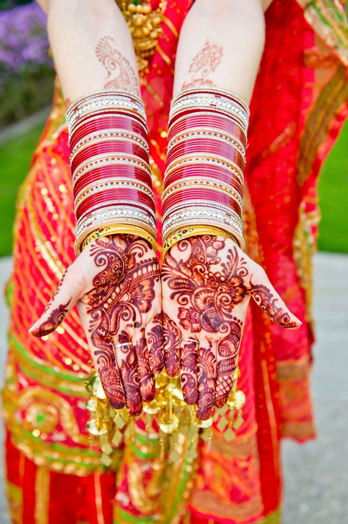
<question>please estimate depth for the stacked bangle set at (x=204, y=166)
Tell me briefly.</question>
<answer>Around 65.2 centimetres.</answer>
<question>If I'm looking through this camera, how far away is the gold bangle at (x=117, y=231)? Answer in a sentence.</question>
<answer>Its depth is about 63.2 centimetres.</answer>
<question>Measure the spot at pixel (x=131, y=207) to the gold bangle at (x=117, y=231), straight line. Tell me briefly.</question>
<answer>Just about 2.7 centimetres.</answer>
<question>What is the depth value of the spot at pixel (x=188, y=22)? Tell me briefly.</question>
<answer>Depth: 69.0 centimetres.</answer>
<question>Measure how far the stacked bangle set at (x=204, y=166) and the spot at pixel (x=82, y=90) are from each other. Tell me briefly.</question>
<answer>Roughly 13.4 centimetres in a straight line.</answer>
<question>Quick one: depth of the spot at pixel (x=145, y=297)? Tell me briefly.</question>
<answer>About 64.2 centimetres.</answer>
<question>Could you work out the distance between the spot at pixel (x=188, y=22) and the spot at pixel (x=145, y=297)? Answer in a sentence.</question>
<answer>The distance is about 26.6 centimetres.</answer>
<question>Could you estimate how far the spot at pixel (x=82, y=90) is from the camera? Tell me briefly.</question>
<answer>Close to 66.9 centimetres.</answer>
